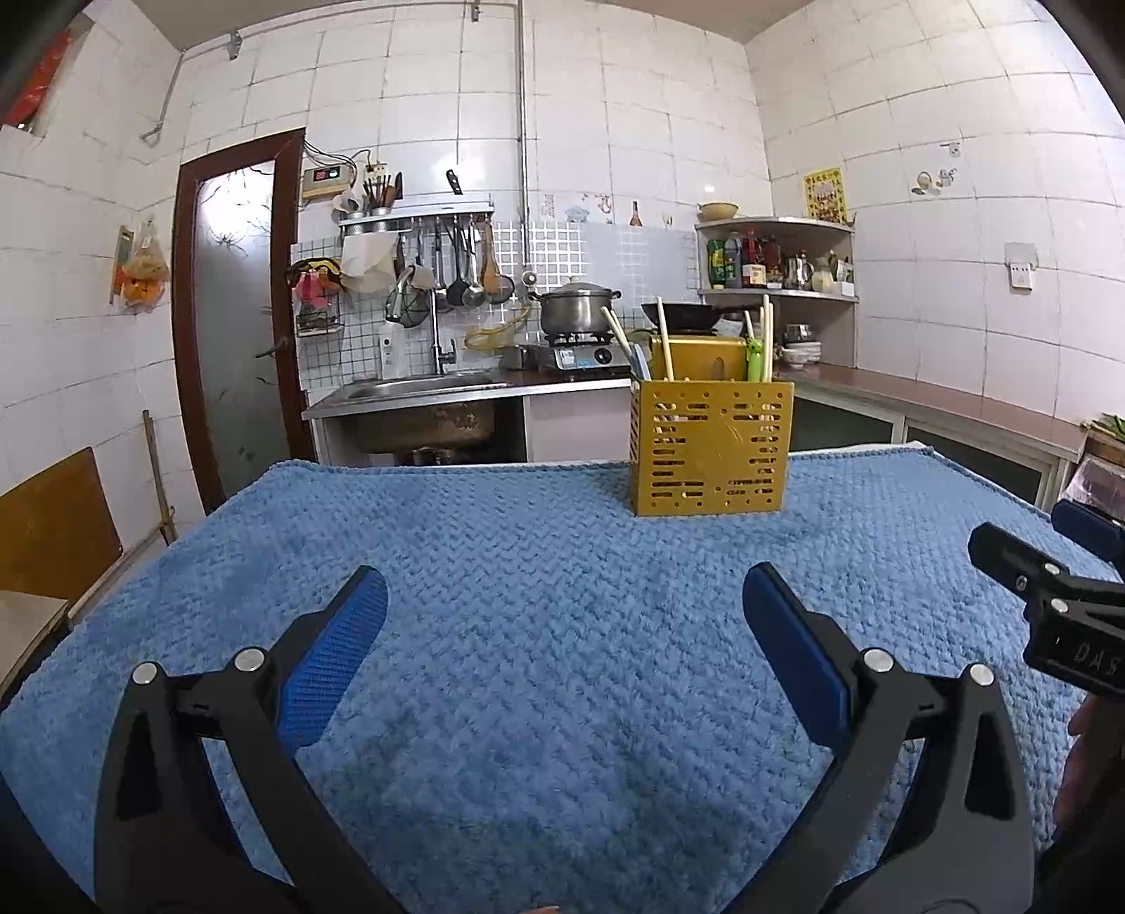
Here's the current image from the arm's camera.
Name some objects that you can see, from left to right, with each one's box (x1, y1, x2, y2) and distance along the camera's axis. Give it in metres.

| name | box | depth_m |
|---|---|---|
| brown framed door | [172, 130, 314, 513] | 1.465 |
| metal sink | [346, 373, 506, 401] | 1.365 |
| hanging ladle | [461, 225, 488, 307] | 1.484 |
| silver cooking pot | [529, 281, 622, 336] | 1.345 |
| gas stove | [532, 334, 629, 376] | 1.271 |
| yellow plastic basket | [631, 381, 794, 516] | 0.385 |
| black wok | [642, 302, 721, 334] | 1.469 |
| yellow bowl | [699, 202, 739, 222] | 1.679 |
| glass bottle | [764, 238, 784, 288] | 1.715 |

